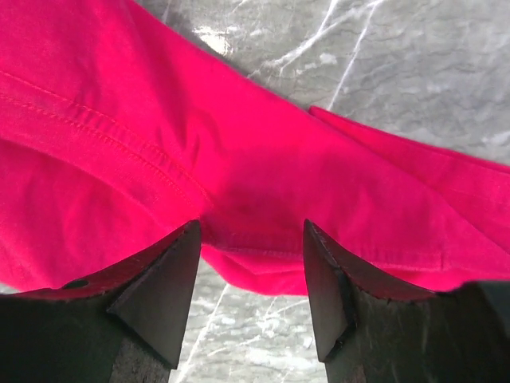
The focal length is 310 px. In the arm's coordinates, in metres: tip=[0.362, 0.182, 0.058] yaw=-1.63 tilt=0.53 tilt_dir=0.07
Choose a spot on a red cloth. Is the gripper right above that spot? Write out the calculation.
Red cloth: pixel (133, 136)
Spot straight below the gripper: (257, 202)
Offset right in the image ≈ -0.065 m
Offset up in the image ≈ 0.038 m
Image right, in the arm's axes = (cos(yaw), sin(yaw)) = (cos(-1.63), sin(-1.63)) = (-0.059, -0.998)
Image up, in the arm's axes = (-sin(yaw), cos(yaw)) = (0.998, -0.059)
Move = offset right · image right + offset up · image up = -0.065 · (-0.059, -0.998) + 0.038 · (0.998, -0.059) = (0.042, 0.063) m
Target = tip + move = (0.362, 0.182) + (0.042, 0.063) = (0.404, 0.245) m
Length of the move = √(0.042² + 0.063²) = 0.076 m
Lined up (within 0.02 m)? 0.076 ≥ 0.02, so no
